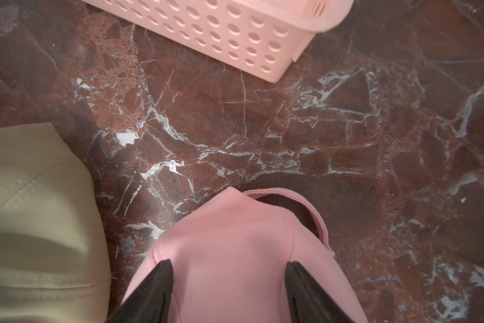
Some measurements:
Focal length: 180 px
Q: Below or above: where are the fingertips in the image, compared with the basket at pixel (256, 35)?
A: below
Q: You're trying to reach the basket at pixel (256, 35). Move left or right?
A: right
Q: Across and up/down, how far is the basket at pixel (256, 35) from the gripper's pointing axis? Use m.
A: right by 0.017 metres and up by 0.104 metres
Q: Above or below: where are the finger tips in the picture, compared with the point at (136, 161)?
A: below
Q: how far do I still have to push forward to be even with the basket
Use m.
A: around 0.079 metres
